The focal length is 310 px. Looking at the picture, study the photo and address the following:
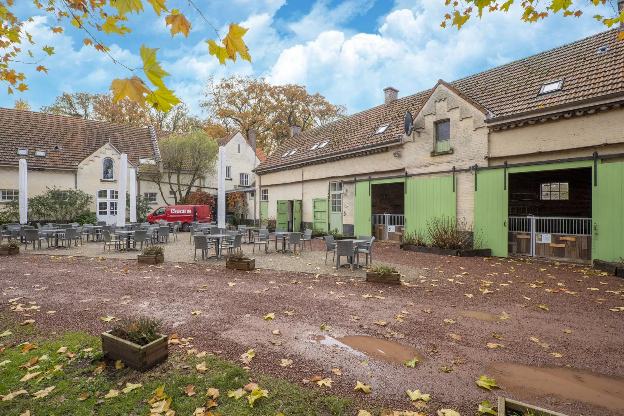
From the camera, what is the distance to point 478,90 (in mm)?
13508

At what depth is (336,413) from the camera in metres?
2.64

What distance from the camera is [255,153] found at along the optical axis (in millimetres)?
32656

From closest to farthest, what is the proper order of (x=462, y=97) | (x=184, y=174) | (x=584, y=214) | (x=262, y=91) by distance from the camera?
(x=462, y=97), (x=584, y=214), (x=184, y=174), (x=262, y=91)

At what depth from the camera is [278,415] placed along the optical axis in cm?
258

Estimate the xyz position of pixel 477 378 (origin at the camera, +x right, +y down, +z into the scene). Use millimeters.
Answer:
(1715, 1763, 3254)

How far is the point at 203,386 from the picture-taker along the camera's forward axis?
302 centimetres

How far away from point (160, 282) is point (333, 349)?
5.15 m

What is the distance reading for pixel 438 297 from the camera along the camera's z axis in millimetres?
6250

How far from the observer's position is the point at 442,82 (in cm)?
1297

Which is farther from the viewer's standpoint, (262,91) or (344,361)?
(262,91)

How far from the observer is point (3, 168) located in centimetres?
2142

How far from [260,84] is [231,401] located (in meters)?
36.8

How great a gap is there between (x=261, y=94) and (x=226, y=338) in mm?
35362

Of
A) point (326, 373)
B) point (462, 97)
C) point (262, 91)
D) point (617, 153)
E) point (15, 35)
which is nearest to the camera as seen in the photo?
point (326, 373)

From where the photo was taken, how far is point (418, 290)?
6.75m

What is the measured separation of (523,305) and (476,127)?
26.5ft

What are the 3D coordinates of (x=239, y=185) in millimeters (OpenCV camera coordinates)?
(-7227, -2279, 31453)

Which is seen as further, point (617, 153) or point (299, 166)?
point (299, 166)

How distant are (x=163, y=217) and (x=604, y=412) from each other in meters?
23.0

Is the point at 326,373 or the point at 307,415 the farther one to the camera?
the point at 326,373

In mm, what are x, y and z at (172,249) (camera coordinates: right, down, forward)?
(-5856, 1723, 13188)

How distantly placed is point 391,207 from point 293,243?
8836 millimetres
